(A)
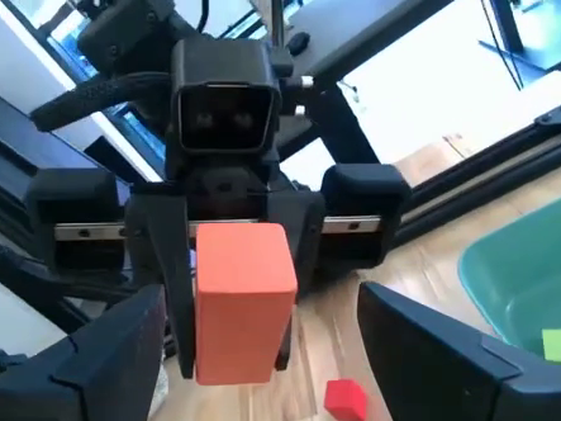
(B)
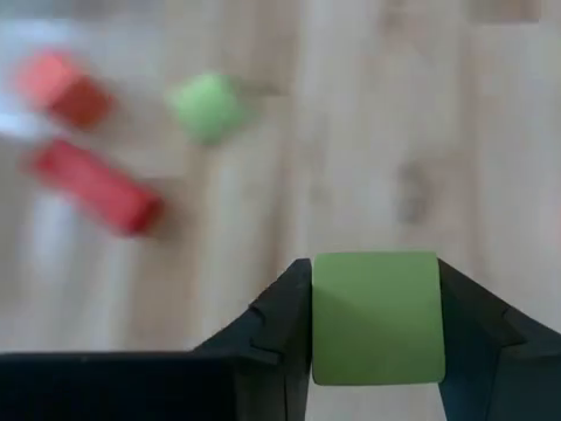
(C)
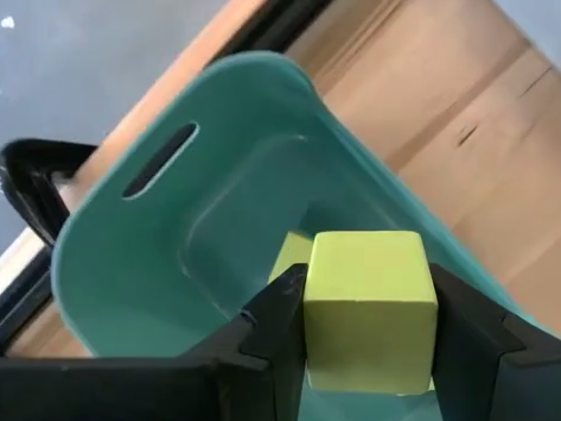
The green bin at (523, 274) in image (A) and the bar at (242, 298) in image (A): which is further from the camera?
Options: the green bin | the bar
the green bin

